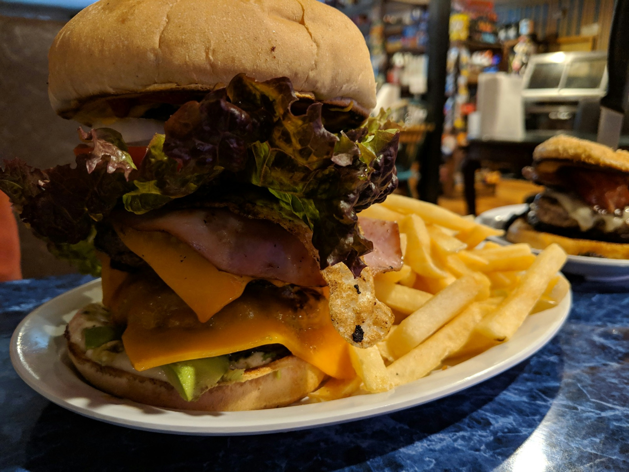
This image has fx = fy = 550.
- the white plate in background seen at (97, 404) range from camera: 22 cm.
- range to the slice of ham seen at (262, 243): 24 cm.
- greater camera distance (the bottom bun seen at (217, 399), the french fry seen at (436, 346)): The french fry.
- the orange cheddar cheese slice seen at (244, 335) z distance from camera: 23 cm.
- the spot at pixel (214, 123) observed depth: 21 cm.
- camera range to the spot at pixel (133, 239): 24 cm.
